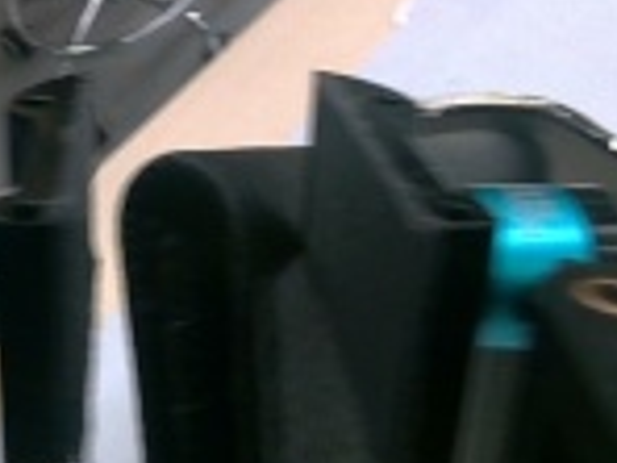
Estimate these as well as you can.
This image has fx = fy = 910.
Q1. Depth of the point at (339,60) from the viewer?
A1. 0.425 m or so.

Q2. Which is further into the scene, the point at (27,310) or the point at (214,18)?
A2. The point at (214,18) is more distant.

Q3. Would you say the point at (122,89) sits under 3 m away from the camera? True or false?
A3. true

Q4. how far away is the point at (423,410) from the camera in this shot
A4. Around 0.094 m.

Q5. So how far away from us is the point at (569,310) in this picture?
A5. 0.079 m from the camera.

